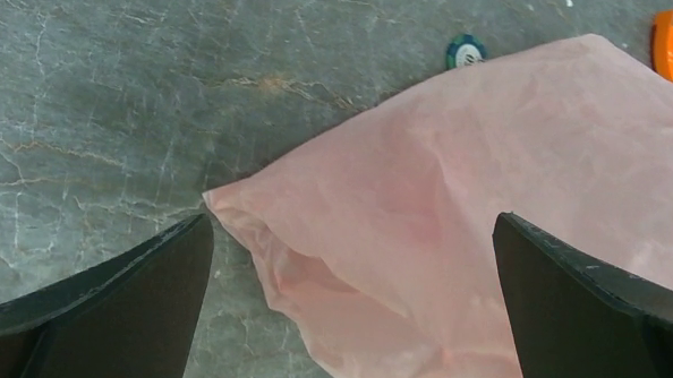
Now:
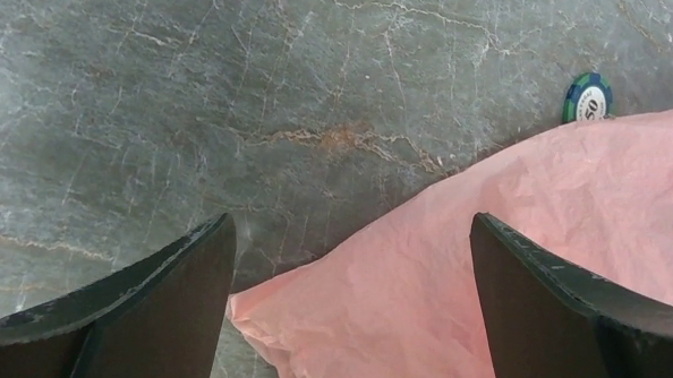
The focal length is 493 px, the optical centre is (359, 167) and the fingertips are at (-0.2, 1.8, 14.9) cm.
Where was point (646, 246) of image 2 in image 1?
[510, 135]
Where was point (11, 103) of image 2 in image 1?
[53, 61]
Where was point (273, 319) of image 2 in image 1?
[236, 208]
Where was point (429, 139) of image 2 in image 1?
[340, 84]
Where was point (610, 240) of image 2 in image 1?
[484, 133]
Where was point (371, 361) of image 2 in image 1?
[323, 231]
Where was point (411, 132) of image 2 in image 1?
[325, 80]
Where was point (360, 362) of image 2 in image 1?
[315, 232]
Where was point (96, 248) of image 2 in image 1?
[111, 156]
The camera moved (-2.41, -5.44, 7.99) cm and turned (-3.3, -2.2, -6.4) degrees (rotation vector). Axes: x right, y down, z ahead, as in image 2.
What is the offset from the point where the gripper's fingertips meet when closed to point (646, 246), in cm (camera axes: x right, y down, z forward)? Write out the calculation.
Same point in image 1: (510, 135)
Lens distortion: small
Corrected for the turn = (510, 135) rotated by (3.3, 2.2, 6.4) degrees = (536, 124)
Parallax in y = 124 - 246 = -122 px
Pixels from centre = 124 - 167 = -43 px
Depth = (focal length · move down - pixels from centre · move ahead) / parallax = (493 · (-5.44) - (-43) · 7.99) / (-122) = (-2681.92 - (-343.57)) / (-122) = -2338.35 / (-122) = 19.2 cm
Right of the camera = (x - centre x) · depth / focal length = (646 - 359) · 19.2 / 493 = 11.2 cm
Down from the camera = (y - centre y) · depth / focal length = (246 - 167) · 19.2 / 493 = 3.1 cm
Offset = (right, down, depth) - fingertips = (11.2, 3.1, 19.2) - (-0.2, 1.8, 14.9) = (11.4, 1.3, 4.3) cm
Is that point where the fingertips would close? no
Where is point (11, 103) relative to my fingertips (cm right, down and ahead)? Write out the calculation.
Same point in image 1: (53, 61)
Lens distortion: small
Corrected for the turn = (53, 61) rotated by (3.3, 2.2, 6.4) degrees = (89, 1)
Parallax in y = 1 - 103 = -102 px
Pixels from centre = 1 - 167 = -166 px
Depth = (focal length · move down - pixels from centre · move ahead) / parallax = (493 · (-5.44) - (-166) · 7.99) / (-102) = (-2681.92 - (-1326.34)) / (-102) = -1355.58 / (-102) = 13.3 cm
Right of the camera = (x - centre x) · depth / focal length = (11 - 359) · 13.3 / 493 = -9.4 cm
Down from the camera = (y - centre y) · depth / focal length = (103 - 167) · 13.3 / 493 = -1.7 cm
Offset = (right, down, depth) - fingertips = (-9.4, -1.7, 13.3) - (-0.2, 1.8, 14.9) = (-9.2, -3.5, -1.6) cm
Is that point where the fingertips would close? no
